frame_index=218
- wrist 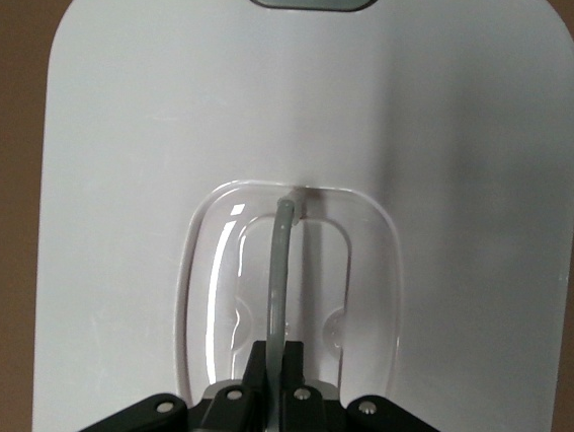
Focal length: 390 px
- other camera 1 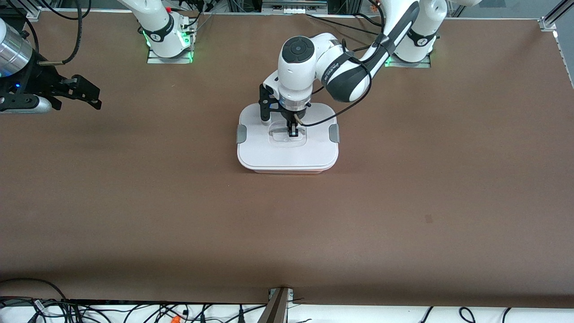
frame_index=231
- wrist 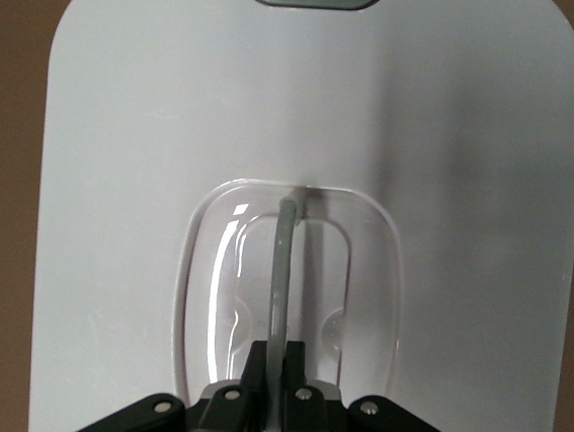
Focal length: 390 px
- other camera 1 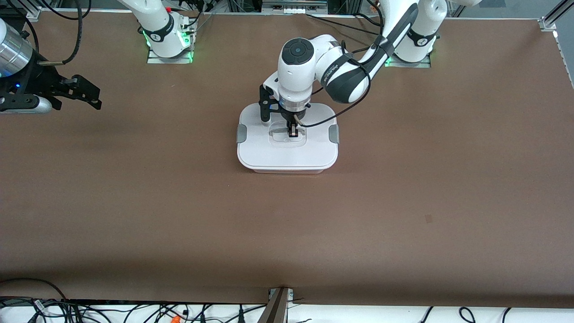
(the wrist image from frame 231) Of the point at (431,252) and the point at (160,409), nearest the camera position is the point at (160,409).
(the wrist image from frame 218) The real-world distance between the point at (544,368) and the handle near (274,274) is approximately 15 centimetres.
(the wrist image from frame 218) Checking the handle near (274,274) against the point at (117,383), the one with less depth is the handle near (274,274).
